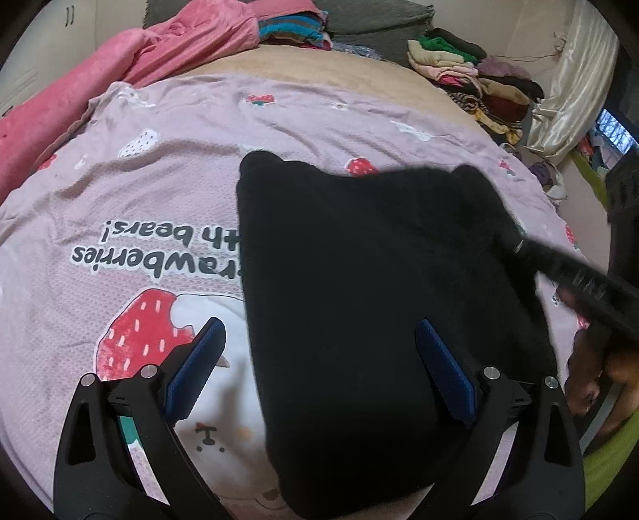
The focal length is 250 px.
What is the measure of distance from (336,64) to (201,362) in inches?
43.96

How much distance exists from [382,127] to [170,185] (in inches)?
13.84

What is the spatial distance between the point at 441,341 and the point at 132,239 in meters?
0.23

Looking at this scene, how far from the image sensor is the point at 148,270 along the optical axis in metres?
0.16

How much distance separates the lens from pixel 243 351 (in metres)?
0.15

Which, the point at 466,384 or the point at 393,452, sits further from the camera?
the point at 393,452

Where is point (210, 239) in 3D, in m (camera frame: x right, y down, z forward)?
(-0.088, -0.013, 0.186)

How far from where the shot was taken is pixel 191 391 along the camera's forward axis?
0.228ft

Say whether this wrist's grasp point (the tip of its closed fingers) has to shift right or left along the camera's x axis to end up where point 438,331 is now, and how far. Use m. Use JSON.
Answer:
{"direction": "right", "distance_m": 0.051}

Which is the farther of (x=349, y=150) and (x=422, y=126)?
(x=422, y=126)

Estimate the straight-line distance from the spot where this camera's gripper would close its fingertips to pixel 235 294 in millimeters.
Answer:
71

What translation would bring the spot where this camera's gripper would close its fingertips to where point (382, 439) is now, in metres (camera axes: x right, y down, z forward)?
(0.029, 0.050, -0.044)

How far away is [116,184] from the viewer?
0.19m

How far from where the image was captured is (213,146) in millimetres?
239

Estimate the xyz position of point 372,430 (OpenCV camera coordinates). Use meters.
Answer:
(0.024, 0.079, 0.089)

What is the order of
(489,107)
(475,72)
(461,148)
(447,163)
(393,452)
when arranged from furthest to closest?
1. (489,107)
2. (475,72)
3. (461,148)
4. (447,163)
5. (393,452)

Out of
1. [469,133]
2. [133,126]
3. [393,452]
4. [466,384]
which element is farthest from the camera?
[469,133]

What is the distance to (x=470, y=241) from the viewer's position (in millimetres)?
195

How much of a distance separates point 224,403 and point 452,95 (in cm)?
167.6

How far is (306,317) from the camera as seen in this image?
4.76 inches

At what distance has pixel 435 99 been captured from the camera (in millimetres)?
782

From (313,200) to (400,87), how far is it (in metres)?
0.91

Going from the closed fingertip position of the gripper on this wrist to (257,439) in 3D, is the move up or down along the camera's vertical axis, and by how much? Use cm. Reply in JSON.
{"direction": "down", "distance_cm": 7.7}

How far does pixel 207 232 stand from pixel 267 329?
0.368 feet

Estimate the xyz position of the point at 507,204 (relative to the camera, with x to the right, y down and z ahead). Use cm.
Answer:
(34.8, -9.3, 35.0)

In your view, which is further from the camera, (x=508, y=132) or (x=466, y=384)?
(x=508, y=132)

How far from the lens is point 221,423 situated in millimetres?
116
